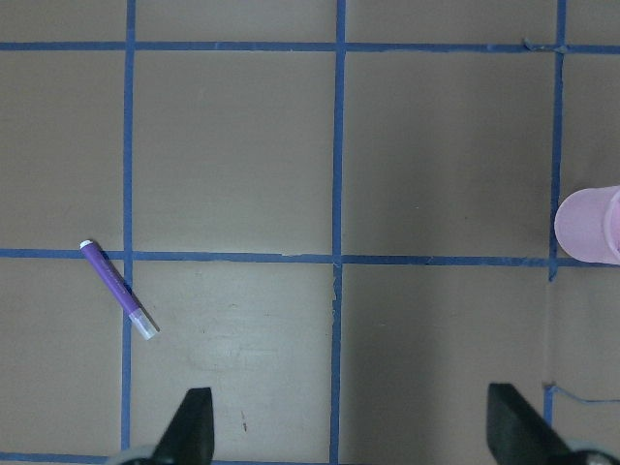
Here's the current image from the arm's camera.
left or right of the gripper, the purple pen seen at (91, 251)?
Pretty sure it's left.
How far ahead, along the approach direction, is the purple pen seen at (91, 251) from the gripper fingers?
Looks like 35.6 centimeters.
